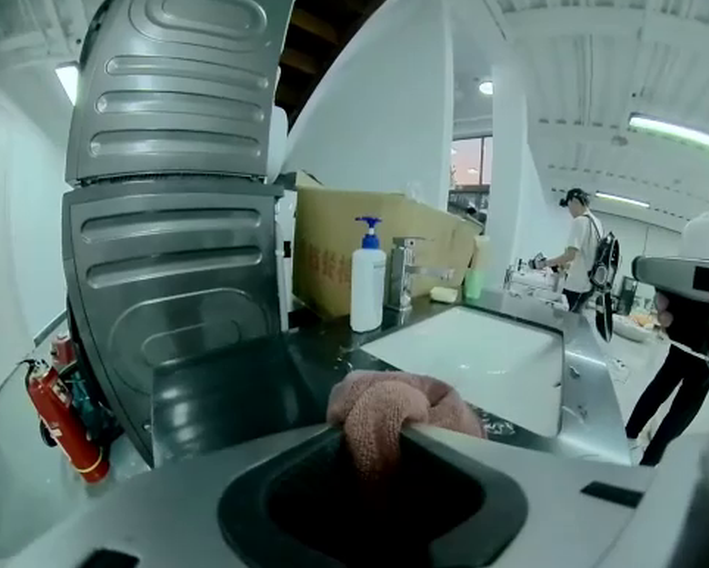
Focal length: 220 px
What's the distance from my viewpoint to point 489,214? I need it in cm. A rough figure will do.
160 centimetres

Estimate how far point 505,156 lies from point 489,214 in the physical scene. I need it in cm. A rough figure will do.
48 centimetres

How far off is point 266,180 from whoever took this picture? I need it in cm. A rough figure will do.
57 centimetres

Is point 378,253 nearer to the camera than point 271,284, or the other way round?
point 378,253

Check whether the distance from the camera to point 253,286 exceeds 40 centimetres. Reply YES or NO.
YES

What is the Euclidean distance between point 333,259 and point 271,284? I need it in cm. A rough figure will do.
21 centimetres

